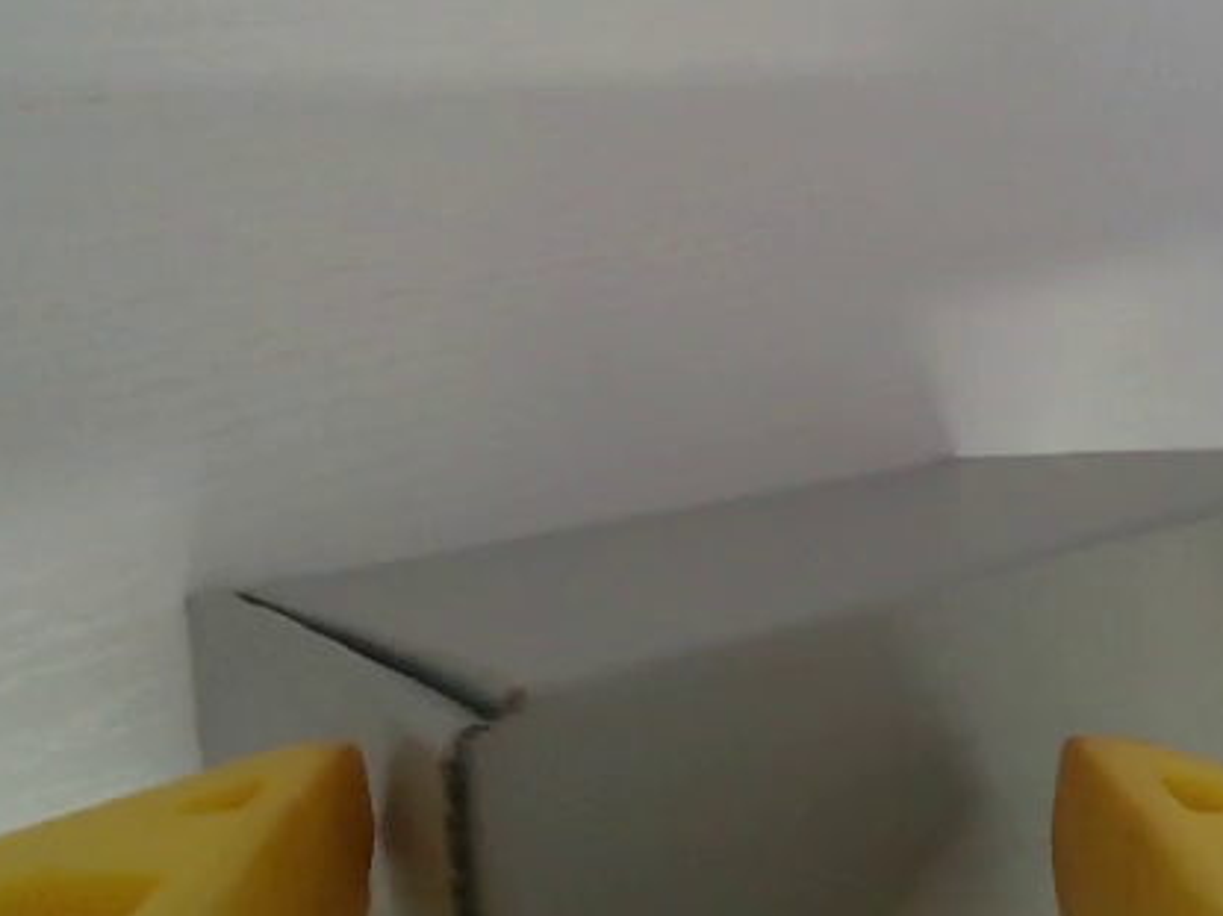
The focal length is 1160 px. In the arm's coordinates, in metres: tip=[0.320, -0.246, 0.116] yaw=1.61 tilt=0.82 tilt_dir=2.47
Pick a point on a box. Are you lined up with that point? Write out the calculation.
Box: pixel (714, 764)
Going straight down, the gripper lands at: (692, 802)
Offset right in the picture ≈ 0.002 m
Offset up in the picture ≈ 0.003 m
Picture right, in the arm's axes = (cos(yaw), sin(yaw)) = (cos(1.61), sin(1.61)) = (-0.039, 0.999)
Picture up, in the arm's axes = (-sin(yaw), cos(yaw)) = (-0.999, -0.039)
Move = offset right × picture right + offset up × picture up = 0.002 × (-0.039, 0.999) + 0.003 × (-0.999, -0.039) = (-0.003, 0.002) m
New position = tip + move = (0.320, -0.246) + (-0.003, 0.002) = (0.317, -0.244) m
Distance to move = √((-0.003)² + 0.002²) = 0.004 m
Lined up (within 0.02 m)? 0.004 < 0.02, so yes
